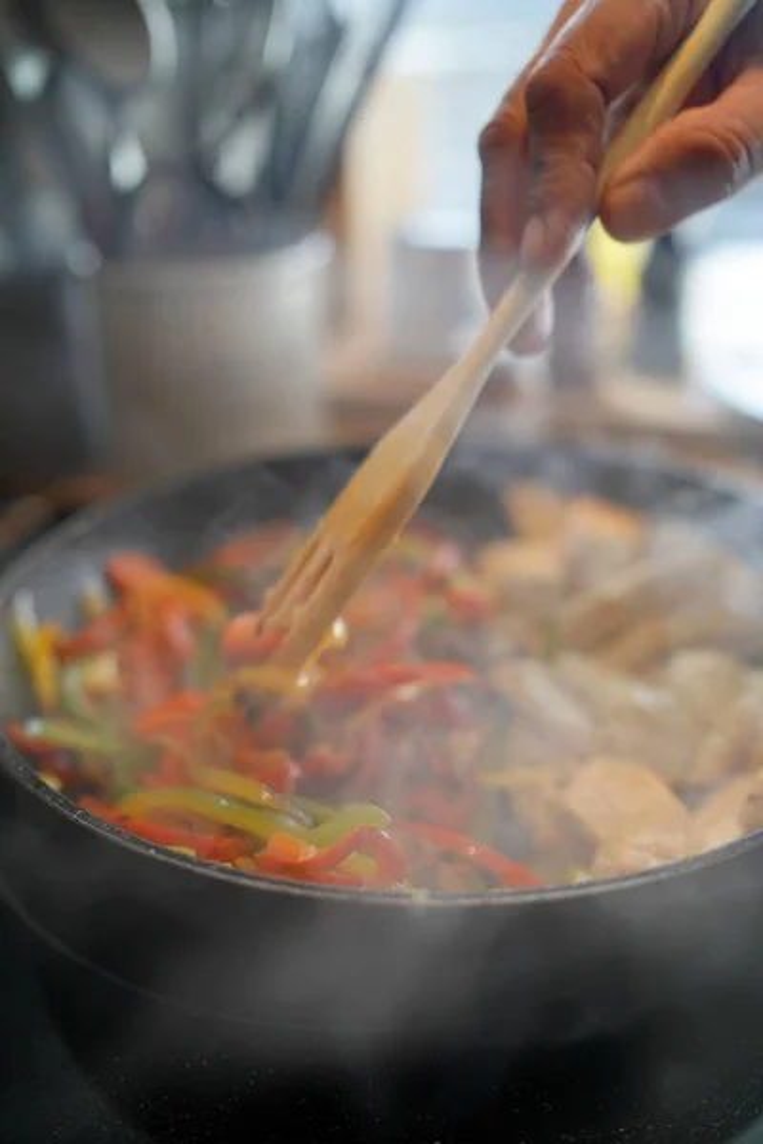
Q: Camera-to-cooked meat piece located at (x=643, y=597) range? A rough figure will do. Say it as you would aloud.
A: Sixty-nine centimetres.
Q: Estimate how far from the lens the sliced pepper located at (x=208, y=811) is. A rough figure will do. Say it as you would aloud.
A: Fifty-four centimetres.
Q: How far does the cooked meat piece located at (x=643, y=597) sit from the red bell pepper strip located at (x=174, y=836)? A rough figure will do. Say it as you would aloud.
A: Twenty-four centimetres.
